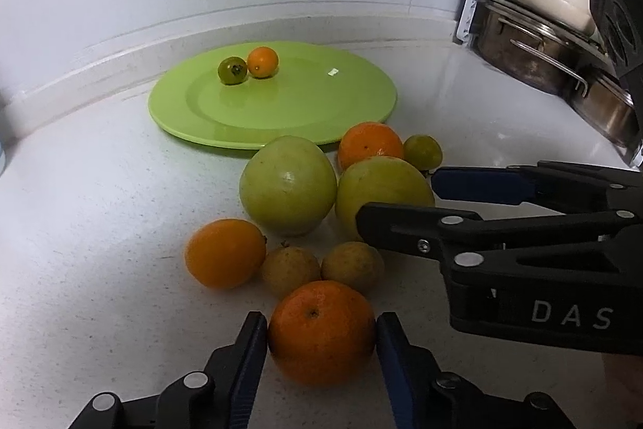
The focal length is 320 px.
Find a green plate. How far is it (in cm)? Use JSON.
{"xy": [323, 90], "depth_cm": 28.0}
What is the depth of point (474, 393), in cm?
6.8
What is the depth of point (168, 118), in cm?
21.3
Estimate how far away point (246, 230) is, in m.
0.144
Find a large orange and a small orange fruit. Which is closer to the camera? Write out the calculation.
Large orange: pixel (323, 323), depth ≈ 10.9 cm
Small orange fruit: pixel (227, 250), depth ≈ 13.7 cm
Comparison: 10.9 < 13.7
Closer: large orange
